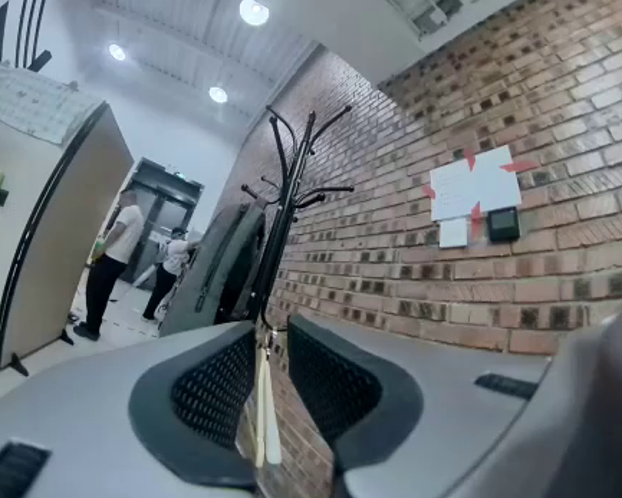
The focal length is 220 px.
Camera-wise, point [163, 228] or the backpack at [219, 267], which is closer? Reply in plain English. The backpack at [219, 267] sits closer.
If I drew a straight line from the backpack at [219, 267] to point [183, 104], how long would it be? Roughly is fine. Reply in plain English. 5.4 m or so.
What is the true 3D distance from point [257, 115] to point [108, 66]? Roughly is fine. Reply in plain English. Estimated: 3.9 m.
